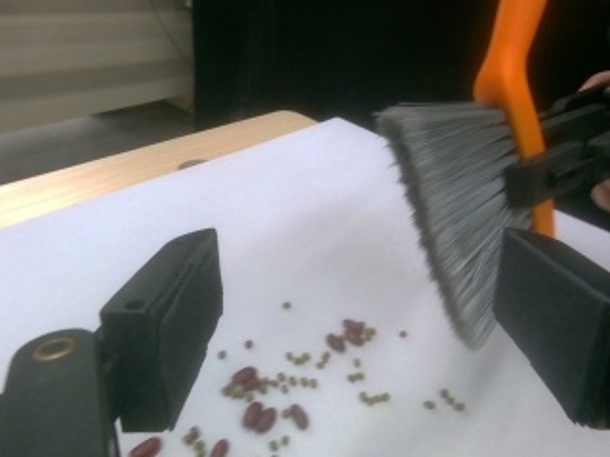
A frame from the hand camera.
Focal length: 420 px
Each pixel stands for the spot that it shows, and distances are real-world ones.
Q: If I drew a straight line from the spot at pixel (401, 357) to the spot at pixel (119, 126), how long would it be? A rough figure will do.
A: 71 inches.
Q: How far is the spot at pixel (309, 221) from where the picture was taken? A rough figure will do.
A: 16 inches.
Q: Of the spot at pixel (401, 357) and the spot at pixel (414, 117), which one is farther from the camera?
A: The spot at pixel (401, 357).
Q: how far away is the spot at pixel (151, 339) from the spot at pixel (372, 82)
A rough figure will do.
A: 42 inches.
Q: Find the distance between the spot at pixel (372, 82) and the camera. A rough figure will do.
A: 41 inches.
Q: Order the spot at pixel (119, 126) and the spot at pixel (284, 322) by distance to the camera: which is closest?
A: The spot at pixel (284, 322).
